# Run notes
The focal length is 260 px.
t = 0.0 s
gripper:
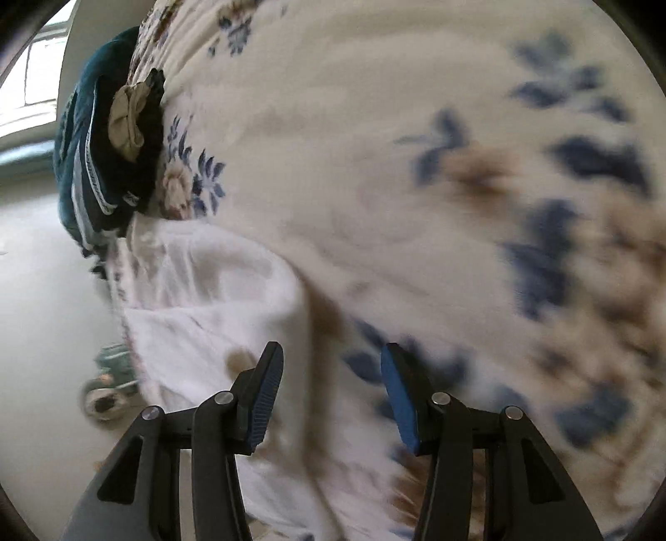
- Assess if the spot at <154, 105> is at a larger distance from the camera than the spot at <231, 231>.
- yes
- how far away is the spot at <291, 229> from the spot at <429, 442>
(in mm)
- 121mm
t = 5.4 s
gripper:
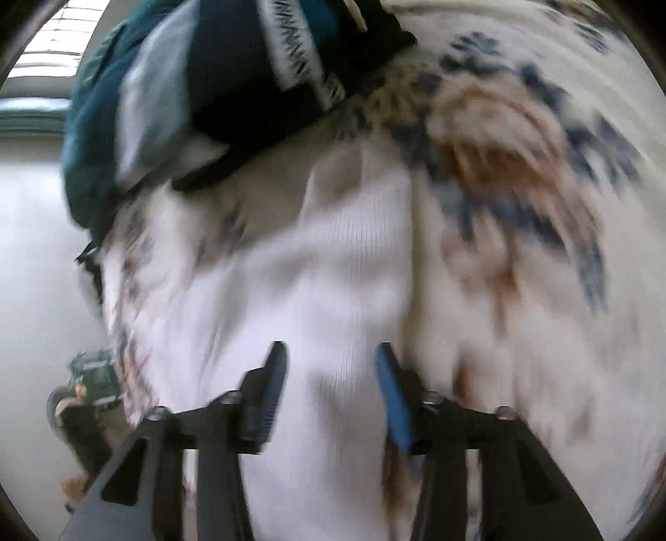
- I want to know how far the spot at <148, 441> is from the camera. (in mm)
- 49mm
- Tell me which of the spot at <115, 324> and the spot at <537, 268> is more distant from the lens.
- the spot at <115, 324>
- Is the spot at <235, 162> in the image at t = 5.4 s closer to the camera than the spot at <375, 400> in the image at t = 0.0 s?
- no
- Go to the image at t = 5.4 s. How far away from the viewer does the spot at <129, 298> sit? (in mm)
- 338mm
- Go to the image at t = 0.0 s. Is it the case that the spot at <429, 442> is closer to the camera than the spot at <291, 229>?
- yes
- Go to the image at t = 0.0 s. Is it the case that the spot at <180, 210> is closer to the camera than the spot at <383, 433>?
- no
